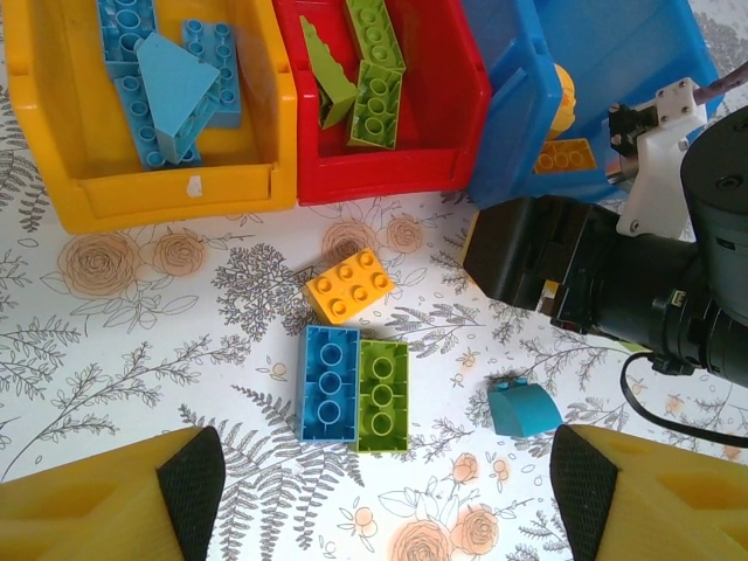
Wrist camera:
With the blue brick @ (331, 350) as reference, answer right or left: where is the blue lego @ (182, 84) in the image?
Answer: left
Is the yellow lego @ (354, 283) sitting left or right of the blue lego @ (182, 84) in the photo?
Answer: right
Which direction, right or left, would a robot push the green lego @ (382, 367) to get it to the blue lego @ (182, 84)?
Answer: left
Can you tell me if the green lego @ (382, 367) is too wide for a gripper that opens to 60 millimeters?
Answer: no
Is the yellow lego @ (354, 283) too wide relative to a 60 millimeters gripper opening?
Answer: no
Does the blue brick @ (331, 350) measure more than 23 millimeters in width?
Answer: yes
